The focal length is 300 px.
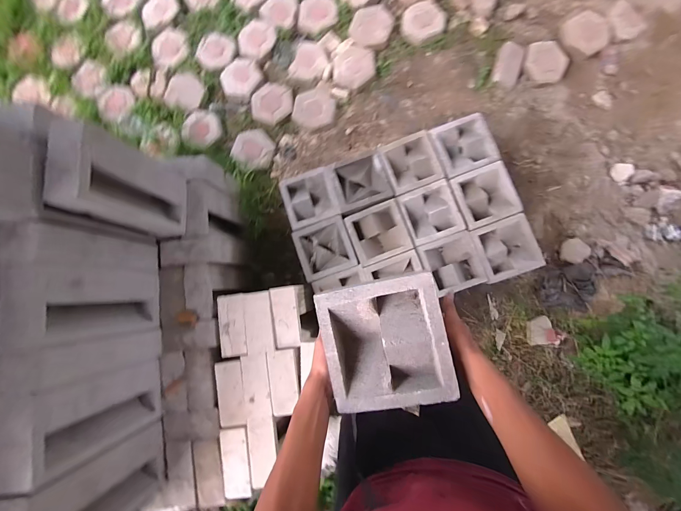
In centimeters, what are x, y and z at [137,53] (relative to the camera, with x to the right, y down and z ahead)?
(-107.9, -107.0, 161.3)

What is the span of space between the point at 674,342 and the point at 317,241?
125.4 centimetres

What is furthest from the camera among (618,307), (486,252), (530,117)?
(530,117)

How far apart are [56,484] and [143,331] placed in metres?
0.401

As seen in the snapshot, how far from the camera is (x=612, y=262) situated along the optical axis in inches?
52.01

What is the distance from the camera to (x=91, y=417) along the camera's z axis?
0.804 metres

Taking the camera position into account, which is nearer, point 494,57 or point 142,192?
point 142,192

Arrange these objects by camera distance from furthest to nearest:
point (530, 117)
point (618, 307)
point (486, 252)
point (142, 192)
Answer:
1. point (530, 117)
2. point (618, 307)
3. point (486, 252)
4. point (142, 192)

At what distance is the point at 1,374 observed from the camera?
65.3cm

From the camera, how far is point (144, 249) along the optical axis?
3.421 ft

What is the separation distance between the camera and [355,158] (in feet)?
3.886

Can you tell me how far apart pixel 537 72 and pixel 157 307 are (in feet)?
6.223

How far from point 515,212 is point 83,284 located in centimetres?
136.7

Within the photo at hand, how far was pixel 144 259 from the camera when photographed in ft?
3.443

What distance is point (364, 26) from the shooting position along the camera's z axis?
1488 mm

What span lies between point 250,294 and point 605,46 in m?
1.994

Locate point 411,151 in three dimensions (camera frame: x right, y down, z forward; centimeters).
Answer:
(27.3, -40.0, 117.0)

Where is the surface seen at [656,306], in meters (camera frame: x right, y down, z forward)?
(1.336, 0.214, 1.286)

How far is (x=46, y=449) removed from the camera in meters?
0.669

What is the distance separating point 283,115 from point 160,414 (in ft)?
4.411

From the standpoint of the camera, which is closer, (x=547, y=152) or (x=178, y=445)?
(x=178, y=445)

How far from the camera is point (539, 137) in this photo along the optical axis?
1466 millimetres

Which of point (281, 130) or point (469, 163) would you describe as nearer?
point (469, 163)
